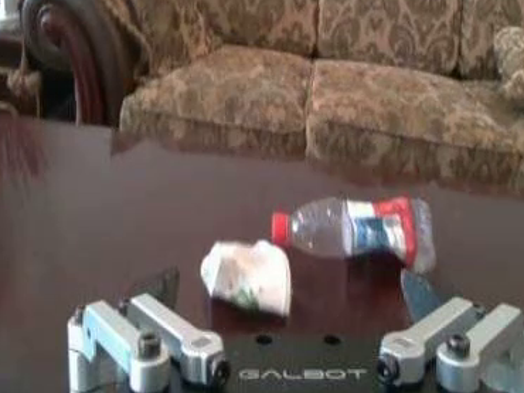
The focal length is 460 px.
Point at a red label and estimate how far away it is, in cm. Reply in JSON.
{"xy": [407, 224], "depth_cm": 63.3}
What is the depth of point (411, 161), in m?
1.267
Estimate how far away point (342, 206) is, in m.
0.654
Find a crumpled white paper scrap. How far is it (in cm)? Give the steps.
Pixel: (247, 277)
Edge pixels: (202, 264), (291, 283)
Size in the image = √((291 - 202)² + (283 - 264)²) = 91 px
Real size ≈ 10.7 cm
Depth = focal length × real size / size in the image = 460 × 10.7 / 91 = 54.1 cm
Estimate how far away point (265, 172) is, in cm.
86.5
